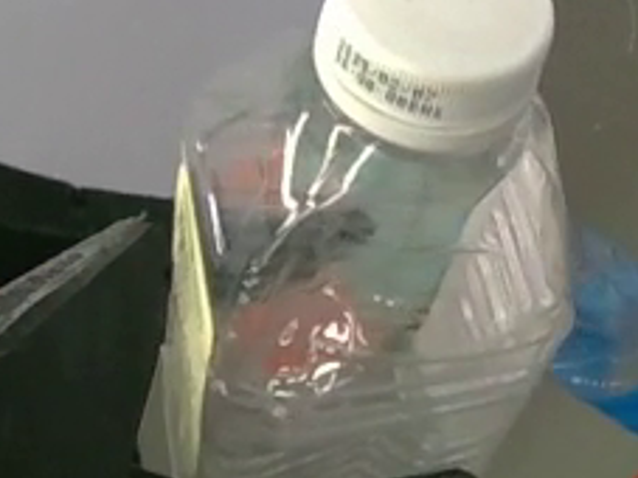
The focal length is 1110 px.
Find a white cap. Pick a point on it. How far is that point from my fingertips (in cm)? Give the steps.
Where the fingertips would meet: pixel (458, 240), depth ≈ 14.9 cm
White cap: pixel (434, 37), depth ≈ 17.9 cm
Forward = object depth - fingertip depth = 17.9 - 14.9 = 3.0 cm
Right of the fingertips ≈ -0.5 cm
Down from the fingertips ≈ -2.9 cm
Total distance = √(forward² + right² + down²) = √(3.0² + (-0.5)² + (-2.9)²) = 4.2 cm
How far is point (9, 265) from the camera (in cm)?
27.0
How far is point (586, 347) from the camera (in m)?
0.467
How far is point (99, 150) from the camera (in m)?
0.816
